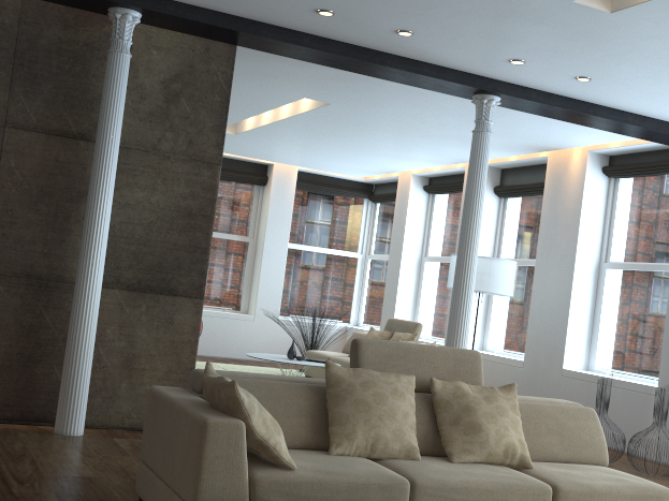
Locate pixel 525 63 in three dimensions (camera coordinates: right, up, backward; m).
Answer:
(1.39, 1.36, -6.96)

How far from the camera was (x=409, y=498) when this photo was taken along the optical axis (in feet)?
14.0

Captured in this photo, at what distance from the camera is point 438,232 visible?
13511 millimetres

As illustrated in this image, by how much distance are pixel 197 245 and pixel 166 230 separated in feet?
0.82

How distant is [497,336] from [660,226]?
288cm

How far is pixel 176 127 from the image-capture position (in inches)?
273

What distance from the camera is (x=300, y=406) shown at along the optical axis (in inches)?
184

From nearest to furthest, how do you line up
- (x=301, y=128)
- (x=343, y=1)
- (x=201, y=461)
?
(x=201, y=461)
(x=343, y=1)
(x=301, y=128)

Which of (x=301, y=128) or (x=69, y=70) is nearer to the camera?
(x=69, y=70)

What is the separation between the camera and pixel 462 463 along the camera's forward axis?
4.75 m

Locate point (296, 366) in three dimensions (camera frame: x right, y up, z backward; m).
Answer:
(-0.57, -1.75, -14.37)

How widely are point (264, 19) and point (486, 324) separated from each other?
639cm

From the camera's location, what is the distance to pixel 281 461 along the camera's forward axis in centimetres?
404

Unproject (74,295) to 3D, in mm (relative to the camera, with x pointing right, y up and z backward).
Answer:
(-1749, -304, -6403)

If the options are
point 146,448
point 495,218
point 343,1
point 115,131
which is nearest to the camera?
point 146,448

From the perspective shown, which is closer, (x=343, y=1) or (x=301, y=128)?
(x=343, y=1)

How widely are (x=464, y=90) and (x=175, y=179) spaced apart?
2.41 metres

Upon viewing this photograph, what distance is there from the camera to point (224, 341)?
1416 centimetres

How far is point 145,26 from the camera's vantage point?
269 inches

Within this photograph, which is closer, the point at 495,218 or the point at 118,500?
the point at 118,500

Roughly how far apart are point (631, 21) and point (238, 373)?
10.4 ft

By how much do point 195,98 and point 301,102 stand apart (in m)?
3.19

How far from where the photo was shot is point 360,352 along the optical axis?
496cm
